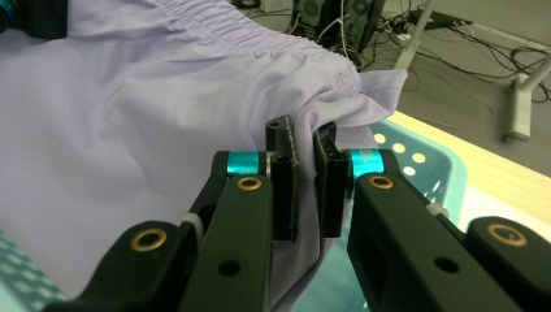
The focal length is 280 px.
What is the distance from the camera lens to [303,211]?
9.8 centimetres

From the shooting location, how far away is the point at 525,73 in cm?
152.1

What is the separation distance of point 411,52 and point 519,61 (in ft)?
2.218

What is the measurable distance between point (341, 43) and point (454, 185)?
1438mm

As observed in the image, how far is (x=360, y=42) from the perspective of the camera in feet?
4.987

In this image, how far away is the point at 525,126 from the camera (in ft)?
3.797

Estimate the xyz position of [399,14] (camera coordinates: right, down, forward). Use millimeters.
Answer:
(789, -892, 1779)

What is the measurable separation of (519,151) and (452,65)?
611mm

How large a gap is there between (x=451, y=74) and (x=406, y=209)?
5.763ft

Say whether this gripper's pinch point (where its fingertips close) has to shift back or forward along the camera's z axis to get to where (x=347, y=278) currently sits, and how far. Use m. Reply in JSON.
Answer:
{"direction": "forward", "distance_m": 0.100}

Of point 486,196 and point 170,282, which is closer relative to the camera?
point 170,282

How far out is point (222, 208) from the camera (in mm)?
65

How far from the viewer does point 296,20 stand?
1436 millimetres

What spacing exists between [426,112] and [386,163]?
1.401 meters

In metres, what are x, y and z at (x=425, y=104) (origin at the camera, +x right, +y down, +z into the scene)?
(0.716, -0.243, 1.338)

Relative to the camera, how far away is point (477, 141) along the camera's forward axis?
1.206 m

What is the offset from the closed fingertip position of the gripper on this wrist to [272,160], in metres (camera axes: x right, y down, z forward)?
(-0.010, -0.005, -0.025)

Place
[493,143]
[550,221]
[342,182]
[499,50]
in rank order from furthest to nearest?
[499,50] > [493,143] > [550,221] > [342,182]

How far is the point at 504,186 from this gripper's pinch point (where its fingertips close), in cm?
28.6

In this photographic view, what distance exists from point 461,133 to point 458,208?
129.3 centimetres

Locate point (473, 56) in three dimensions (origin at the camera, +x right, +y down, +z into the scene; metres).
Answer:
(1.152, -0.575, 1.625)

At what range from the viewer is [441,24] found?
5.950ft

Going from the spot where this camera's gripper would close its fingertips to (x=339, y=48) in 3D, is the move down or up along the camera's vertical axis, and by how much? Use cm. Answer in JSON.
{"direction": "up", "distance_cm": 56.9}

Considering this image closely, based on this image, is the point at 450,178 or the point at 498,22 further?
the point at 498,22

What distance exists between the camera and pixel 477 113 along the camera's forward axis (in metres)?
1.314

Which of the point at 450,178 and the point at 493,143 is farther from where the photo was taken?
the point at 493,143

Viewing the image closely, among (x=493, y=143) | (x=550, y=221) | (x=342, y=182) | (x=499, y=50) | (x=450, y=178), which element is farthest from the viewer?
(x=499, y=50)
